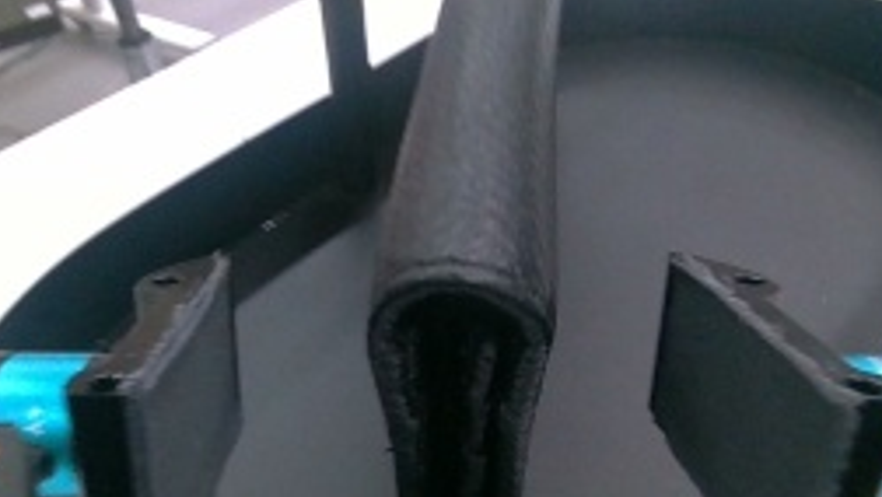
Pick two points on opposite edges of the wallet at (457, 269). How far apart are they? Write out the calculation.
Actual size ≈ 1.8 cm
Edge pixels: (377, 267), (556, 272)
Apparent size = √((556 − 377)² + (272 − 267)²) = 179 px
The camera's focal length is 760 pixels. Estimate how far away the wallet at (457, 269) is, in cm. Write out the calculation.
Depth = focal length × actual size / apparent size = 760 × 1.8 / 179 = 7.6 cm
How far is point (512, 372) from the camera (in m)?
0.079
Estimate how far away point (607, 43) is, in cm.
28.0
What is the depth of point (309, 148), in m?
0.221
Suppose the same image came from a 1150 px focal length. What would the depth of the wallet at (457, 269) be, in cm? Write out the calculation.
Depth = focal length × actual size / apparent size = 1150 × 1.8 / 179 = 11.6 cm
